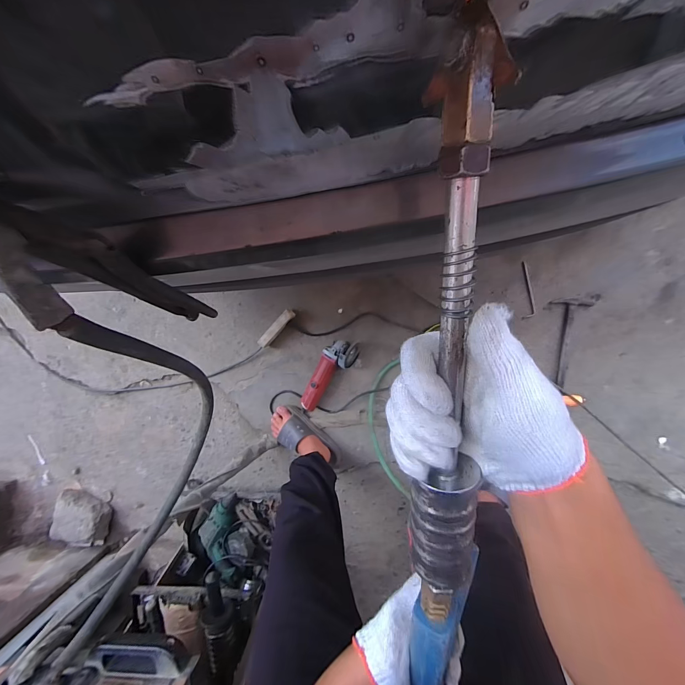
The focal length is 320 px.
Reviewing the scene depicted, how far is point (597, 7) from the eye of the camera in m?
0.14

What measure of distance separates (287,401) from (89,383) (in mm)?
777

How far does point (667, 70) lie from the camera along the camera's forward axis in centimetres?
17.5

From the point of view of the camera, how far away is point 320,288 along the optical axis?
104.2 cm

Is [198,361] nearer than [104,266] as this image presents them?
No

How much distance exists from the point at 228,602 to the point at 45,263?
887mm

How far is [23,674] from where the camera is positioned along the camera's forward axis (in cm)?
55.1

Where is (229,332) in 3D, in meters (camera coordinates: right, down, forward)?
(-0.412, -0.035, 1.150)

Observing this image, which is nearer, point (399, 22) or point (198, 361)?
point (399, 22)

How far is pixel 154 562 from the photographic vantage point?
4.105 feet

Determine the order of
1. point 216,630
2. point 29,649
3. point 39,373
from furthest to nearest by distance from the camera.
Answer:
1. point 39,373
2. point 216,630
3. point 29,649

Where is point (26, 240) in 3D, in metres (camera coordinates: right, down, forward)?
(-0.219, -0.070, 0.219)

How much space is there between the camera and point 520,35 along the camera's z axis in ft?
0.48

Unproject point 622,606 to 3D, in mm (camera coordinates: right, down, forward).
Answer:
(189, 178, 213)

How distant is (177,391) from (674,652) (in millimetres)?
1275

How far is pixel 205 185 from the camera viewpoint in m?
0.22

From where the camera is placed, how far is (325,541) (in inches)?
25.83

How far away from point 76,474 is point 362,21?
1661mm

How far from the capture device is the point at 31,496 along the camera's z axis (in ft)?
4.15

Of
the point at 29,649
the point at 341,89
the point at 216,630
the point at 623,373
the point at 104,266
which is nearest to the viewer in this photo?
the point at 341,89

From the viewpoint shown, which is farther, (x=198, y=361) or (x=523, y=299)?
(x=198, y=361)

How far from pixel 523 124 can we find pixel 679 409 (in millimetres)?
1255

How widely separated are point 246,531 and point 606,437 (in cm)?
118.5
